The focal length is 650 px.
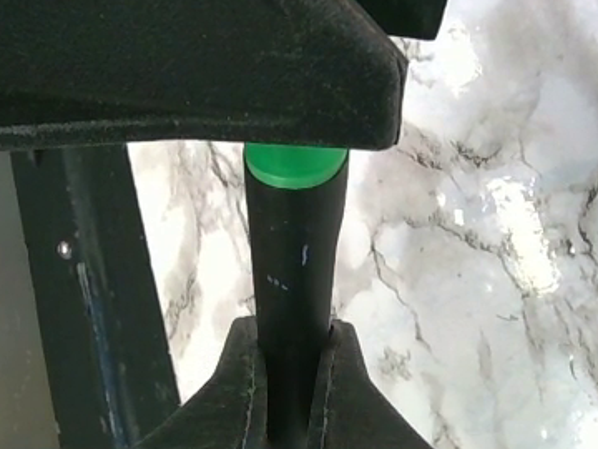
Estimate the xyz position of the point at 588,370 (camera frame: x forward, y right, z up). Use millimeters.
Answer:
(228, 105, -52)

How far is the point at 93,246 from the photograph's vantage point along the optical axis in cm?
41.7

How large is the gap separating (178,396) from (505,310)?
0.20 metres

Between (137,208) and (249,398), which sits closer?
(249,398)

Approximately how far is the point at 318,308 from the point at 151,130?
0.05 meters

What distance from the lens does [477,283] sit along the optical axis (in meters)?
0.26

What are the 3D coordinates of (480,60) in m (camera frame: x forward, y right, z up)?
(0.262, 0.073, 0.066)

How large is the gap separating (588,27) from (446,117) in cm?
6.3

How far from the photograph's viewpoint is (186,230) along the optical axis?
366 mm

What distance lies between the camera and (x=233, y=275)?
34.2cm

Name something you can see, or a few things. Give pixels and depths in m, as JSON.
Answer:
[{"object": "thick black highlighter", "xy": [291, 265], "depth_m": 0.110}]

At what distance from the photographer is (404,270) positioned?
0.912 feet

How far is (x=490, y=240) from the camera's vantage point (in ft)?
0.83

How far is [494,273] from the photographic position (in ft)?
0.83

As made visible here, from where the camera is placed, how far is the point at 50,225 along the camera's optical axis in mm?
449

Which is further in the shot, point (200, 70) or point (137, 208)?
point (137, 208)

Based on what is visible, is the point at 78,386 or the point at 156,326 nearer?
the point at 156,326

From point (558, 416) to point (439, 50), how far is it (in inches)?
6.04
